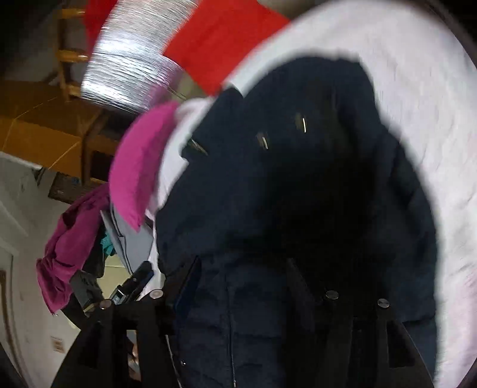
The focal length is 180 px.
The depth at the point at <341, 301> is 67 mm.
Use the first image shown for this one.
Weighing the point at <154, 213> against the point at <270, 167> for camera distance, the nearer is the point at <270, 167>.
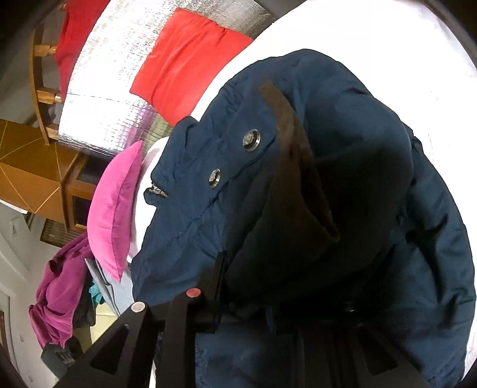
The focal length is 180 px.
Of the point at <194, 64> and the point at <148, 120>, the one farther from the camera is the point at <148, 120>.
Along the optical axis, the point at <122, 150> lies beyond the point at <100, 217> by 381 mm.
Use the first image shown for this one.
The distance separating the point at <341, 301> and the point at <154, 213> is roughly 669 mm.
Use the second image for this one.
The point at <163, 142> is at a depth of 475 mm.
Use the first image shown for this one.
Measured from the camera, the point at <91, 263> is 605 mm away.
